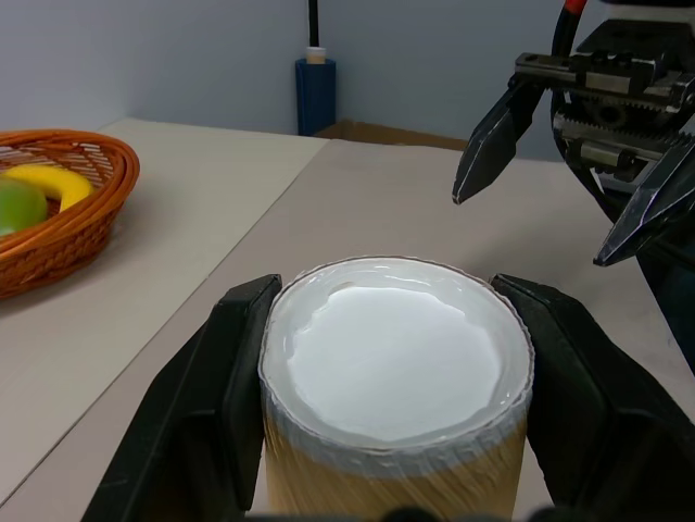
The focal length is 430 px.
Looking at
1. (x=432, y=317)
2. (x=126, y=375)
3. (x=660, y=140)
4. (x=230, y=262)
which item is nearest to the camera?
(x=432, y=317)

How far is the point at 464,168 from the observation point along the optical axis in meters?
0.19

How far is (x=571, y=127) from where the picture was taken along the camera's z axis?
198 millimetres

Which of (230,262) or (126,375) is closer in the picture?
(126,375)

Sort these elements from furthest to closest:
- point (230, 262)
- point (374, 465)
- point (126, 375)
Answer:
point (230, 262) → point (126, 375) → point (374, 465)

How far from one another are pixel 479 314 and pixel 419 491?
34 mm

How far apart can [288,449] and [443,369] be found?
2.9 centimetres

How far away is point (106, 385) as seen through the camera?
285mm

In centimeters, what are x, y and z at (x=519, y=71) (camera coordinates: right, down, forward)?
(8.2, -9.0, 19.8)

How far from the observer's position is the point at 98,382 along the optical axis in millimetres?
287

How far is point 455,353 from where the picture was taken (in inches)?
3.02

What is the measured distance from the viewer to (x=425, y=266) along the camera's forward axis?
95 millimetres

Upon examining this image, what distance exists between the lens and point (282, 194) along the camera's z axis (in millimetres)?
529

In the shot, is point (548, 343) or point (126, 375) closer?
point (548, 343)

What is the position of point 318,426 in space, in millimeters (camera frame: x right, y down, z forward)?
(-4, 25, 65)

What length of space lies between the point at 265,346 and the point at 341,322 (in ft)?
0.05

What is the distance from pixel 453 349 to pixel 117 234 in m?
0.43

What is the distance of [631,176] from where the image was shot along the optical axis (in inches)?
7.35

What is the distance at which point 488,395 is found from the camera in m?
0.07

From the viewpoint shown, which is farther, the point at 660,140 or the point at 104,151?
the point at 104,151

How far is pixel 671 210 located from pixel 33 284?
0.42 m

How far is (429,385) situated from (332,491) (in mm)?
23

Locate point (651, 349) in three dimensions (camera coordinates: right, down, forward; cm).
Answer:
(22.2, 6.2, 30.4)
